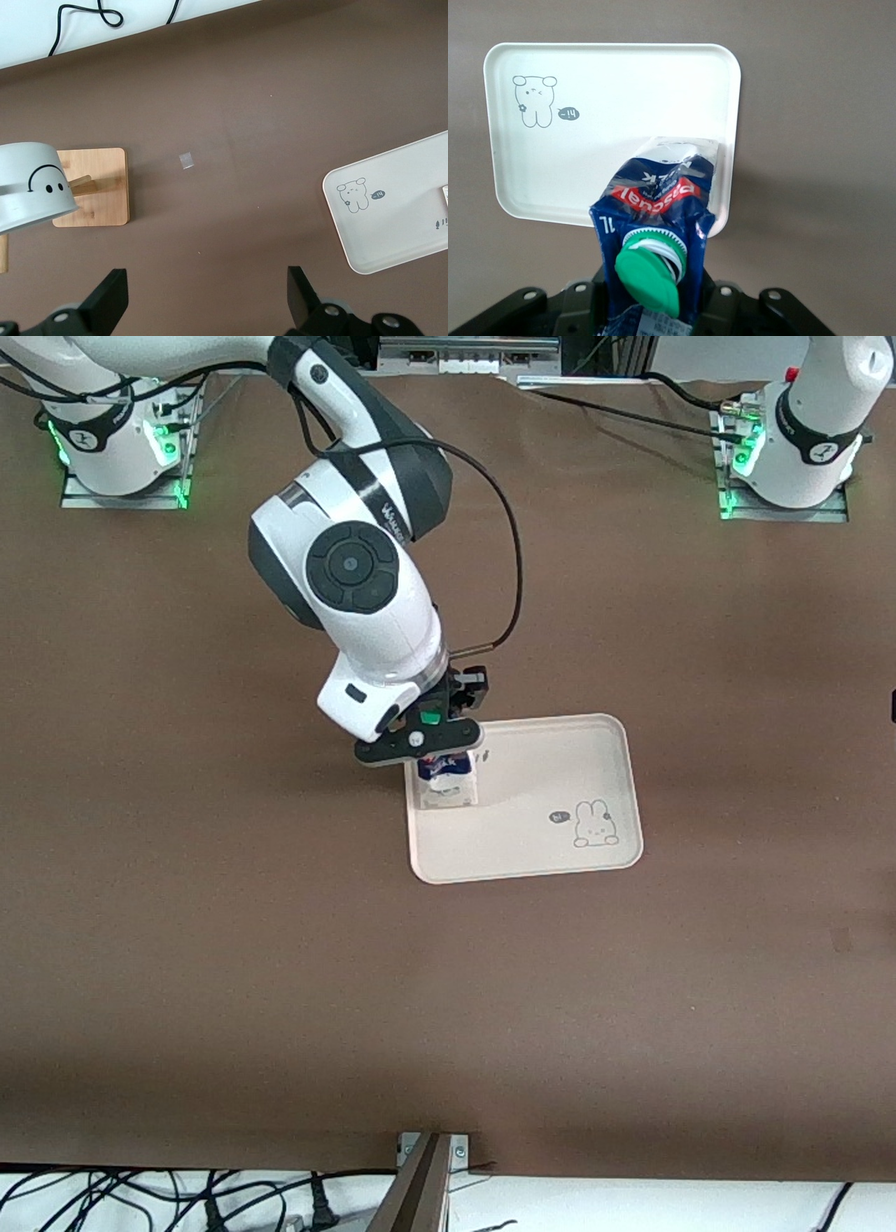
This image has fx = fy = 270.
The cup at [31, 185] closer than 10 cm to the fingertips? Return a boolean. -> False
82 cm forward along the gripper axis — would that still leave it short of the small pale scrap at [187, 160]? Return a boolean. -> False
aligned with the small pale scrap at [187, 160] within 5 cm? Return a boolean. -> False
